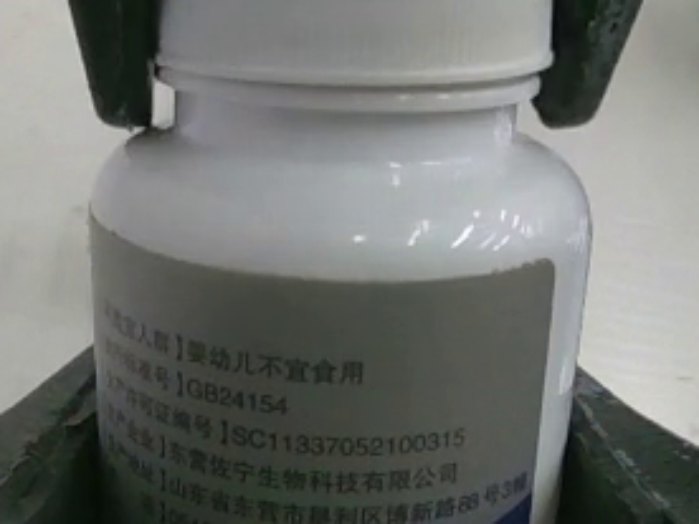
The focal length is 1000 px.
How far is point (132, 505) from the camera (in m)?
0.096
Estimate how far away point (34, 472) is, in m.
0.092
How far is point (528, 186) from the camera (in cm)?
8.9
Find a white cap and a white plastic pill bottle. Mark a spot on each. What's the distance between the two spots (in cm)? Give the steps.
White cap: pixel (269, 3), depth ≈ 8.2 cm
White plastic pill bottle: pixel (343, 256), depth ≈ 8.1 cm
Difference across the image ≈ 2.2 cm
Depth difference = 8.2 − 8.1 = 0.1 cm
Distance = √(difference across the image² + depth difference²) = √(2.2² + 0.1²) = 2.2 cm
